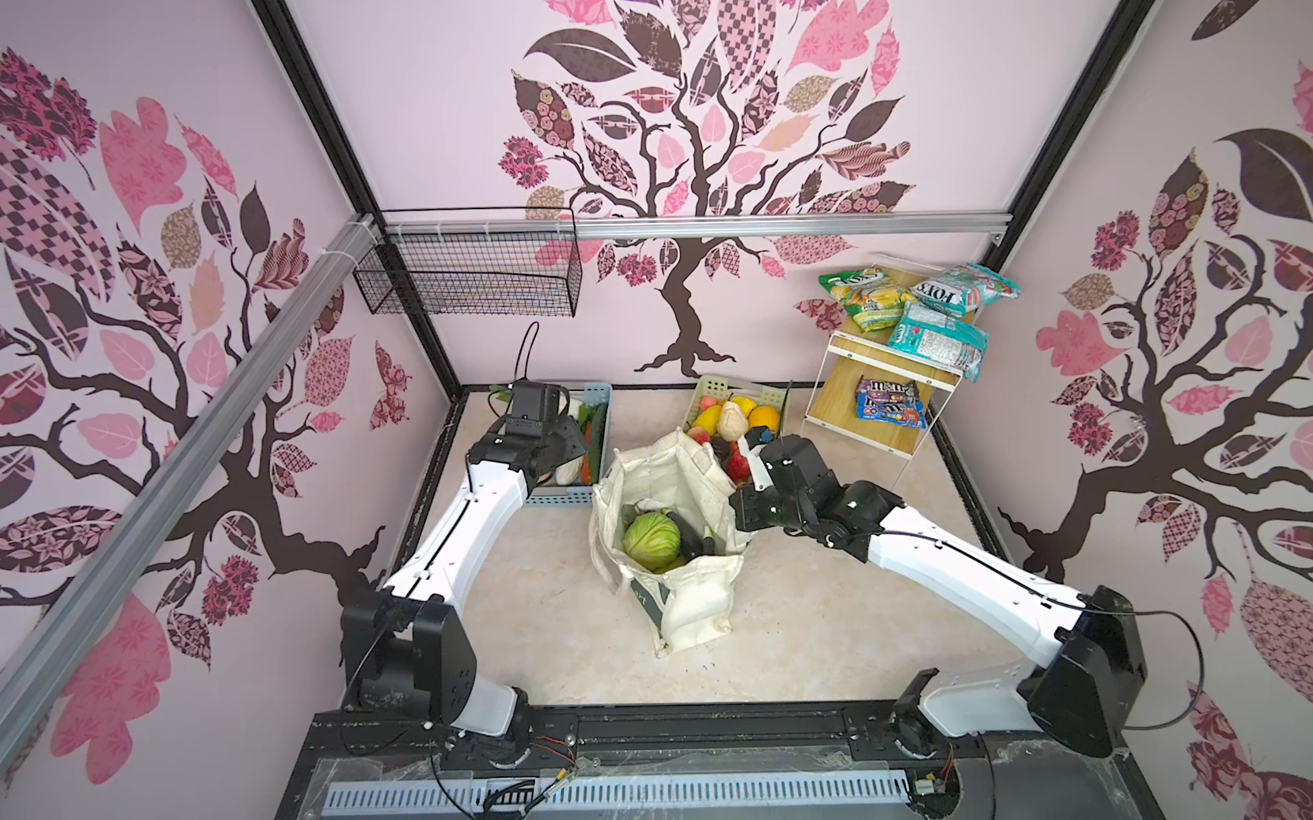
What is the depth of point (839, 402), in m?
0.985
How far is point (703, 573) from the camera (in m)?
0.719
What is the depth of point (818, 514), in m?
0.595
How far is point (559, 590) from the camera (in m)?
0.912
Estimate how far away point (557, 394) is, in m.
0.675
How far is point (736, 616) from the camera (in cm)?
87.9
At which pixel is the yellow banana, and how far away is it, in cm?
(708, 420), 109.6 cm
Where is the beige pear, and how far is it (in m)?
(732, 422), 1.049 m
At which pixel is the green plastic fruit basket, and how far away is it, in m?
(760, 392), 1.128 m
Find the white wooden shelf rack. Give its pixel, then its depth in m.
(867, 387), 0.983 m
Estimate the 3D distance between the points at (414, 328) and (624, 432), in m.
0.508
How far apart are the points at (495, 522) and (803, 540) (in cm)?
63.9
